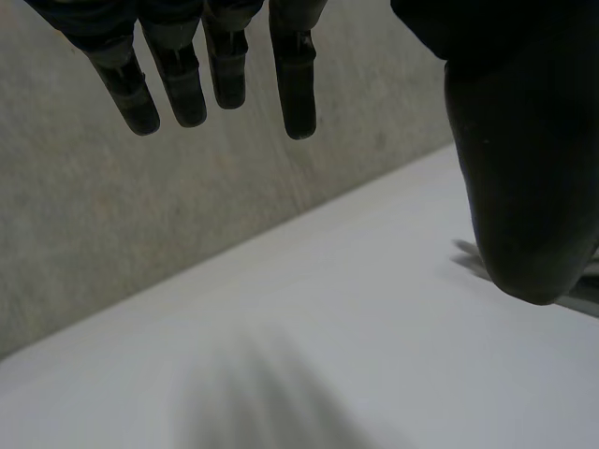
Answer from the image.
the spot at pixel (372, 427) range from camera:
8.5 inches
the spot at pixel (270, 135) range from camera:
25.9 inches
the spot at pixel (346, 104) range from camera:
27.8 inches
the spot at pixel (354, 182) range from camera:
28.9 inches
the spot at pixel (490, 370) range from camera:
8.8 inches
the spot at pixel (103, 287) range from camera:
23.2 inches
